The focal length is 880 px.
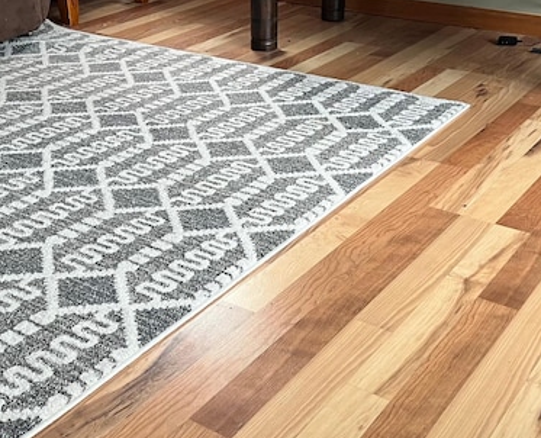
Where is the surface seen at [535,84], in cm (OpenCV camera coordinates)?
(85, -43, 292)

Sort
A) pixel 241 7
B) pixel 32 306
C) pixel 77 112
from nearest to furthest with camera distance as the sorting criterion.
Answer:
pixel 32 306 → pixel 77 112 → pixel 241 7

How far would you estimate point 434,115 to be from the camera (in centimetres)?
263

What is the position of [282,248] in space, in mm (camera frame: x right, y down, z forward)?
(24, 63, 1872)

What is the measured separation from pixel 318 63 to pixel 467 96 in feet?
1.90

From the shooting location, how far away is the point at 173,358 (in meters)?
1.51

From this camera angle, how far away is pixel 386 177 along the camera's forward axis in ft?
7.29

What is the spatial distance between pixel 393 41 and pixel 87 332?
2.19 metres

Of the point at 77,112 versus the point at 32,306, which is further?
the point at 77,112

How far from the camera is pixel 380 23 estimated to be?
3.63 m

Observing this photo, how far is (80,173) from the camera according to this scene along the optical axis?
2222 mm

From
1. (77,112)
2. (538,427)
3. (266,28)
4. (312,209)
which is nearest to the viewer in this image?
(538,427)

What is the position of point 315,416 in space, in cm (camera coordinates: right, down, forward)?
(7, 31, 137)

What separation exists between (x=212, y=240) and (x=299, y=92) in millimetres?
1059

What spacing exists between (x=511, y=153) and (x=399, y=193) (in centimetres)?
42

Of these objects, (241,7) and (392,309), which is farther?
(241,7)

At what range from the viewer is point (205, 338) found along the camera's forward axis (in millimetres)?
1566

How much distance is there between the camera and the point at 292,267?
1806 mm

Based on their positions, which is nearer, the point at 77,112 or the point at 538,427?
the point at 538,427

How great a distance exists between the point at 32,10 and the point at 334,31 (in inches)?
46.1

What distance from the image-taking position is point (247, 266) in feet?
5.88

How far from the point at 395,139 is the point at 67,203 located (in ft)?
3.03

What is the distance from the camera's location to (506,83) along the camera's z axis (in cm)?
293
